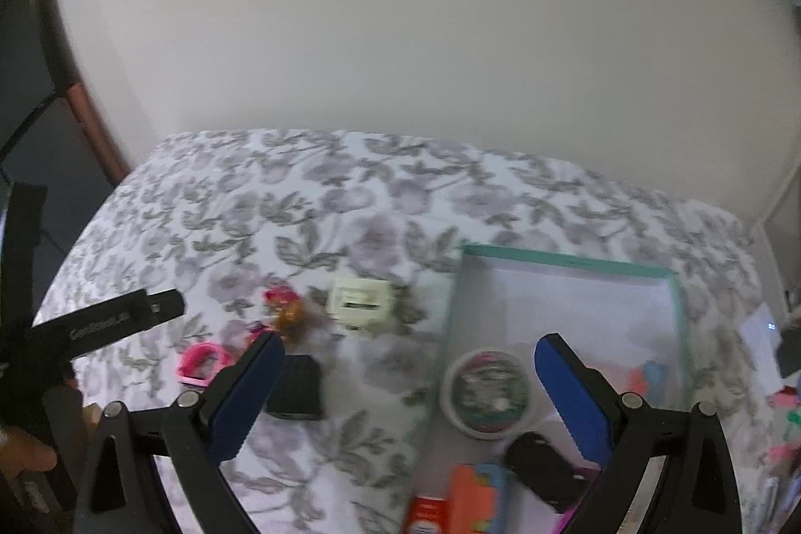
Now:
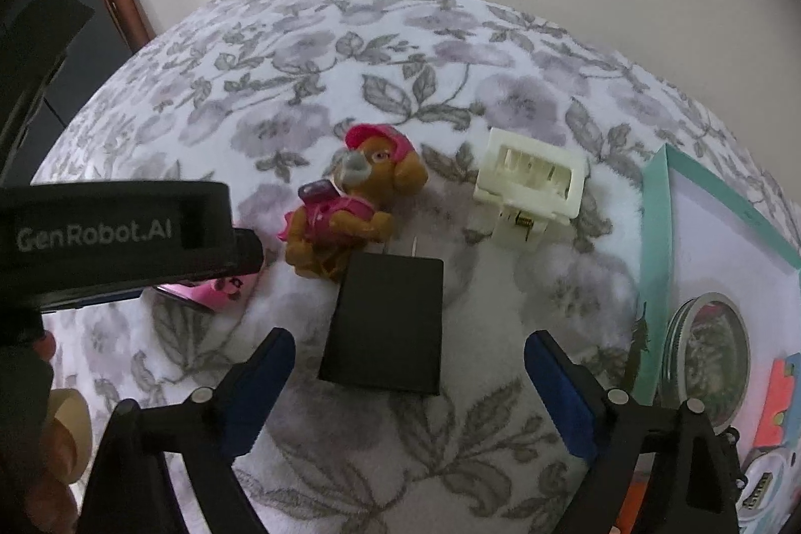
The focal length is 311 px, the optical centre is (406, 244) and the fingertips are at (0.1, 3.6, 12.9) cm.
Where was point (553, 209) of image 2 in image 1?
[369, 318]
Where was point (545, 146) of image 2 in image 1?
[363, 281]
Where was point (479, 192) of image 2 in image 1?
[330, 315]
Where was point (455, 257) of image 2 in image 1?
[327, 349]
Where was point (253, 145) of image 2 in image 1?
[220, 294]
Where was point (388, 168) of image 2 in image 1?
[284, 312]
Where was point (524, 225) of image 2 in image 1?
[356, 329]
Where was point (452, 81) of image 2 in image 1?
[329, 231]
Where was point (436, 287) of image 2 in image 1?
[312, 368]
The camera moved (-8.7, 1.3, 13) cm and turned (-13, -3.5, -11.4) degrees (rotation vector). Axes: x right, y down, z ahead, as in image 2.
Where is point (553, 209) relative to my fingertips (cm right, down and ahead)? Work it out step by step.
In image 1: (369, 318)
Lens distortion: too large to triangulate
Depth by eye ≈ 12.6 cm
Right of the camera ≈ 6.5 cm
Down from the camera ≈ -1.5 cm
From the fingertips = (right, down, depth) - fingertips = (6.5, -1.5, 12.6) - (0.1, 3.6, 12.9) = (6.4, -5.1, -0.3) cm
Would the fingertips close on that exact spot? no
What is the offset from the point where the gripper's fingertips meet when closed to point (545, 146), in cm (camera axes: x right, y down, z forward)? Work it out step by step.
In image 1: (363, 281)
Lens distortion: too large to triangulate
Depth by eye ≈ 13.4 cm
Right of the camera ≈ 6.7 cm
Down from the camera ≈ -4.7 cm
From the fingertips = (right, down, depth) - fingertips = (6.7, -4.7, 13.4) - (0.1, 3.6, 12.9) = (6.6, -8.3, 0.5) cm
Would the fingertips close on that exact spot? no
